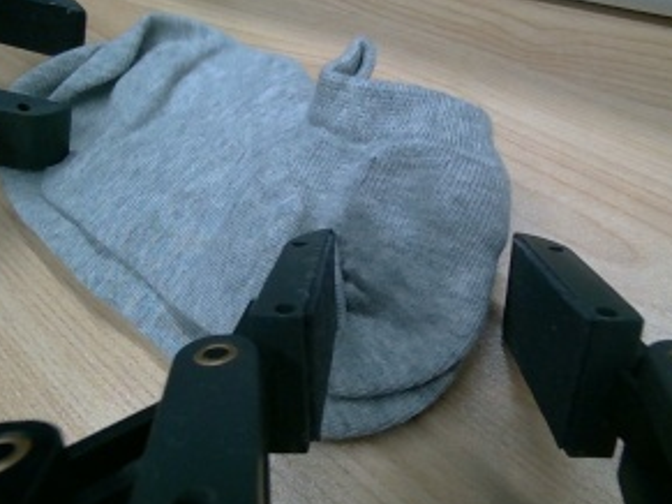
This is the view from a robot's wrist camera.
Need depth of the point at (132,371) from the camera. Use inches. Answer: 4.9
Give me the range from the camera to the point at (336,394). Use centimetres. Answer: 9.1
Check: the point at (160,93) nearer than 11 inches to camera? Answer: yes
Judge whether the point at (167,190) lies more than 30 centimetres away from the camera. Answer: no
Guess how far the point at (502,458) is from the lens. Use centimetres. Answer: 9.3
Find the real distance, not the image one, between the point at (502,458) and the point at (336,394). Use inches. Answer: 1.4
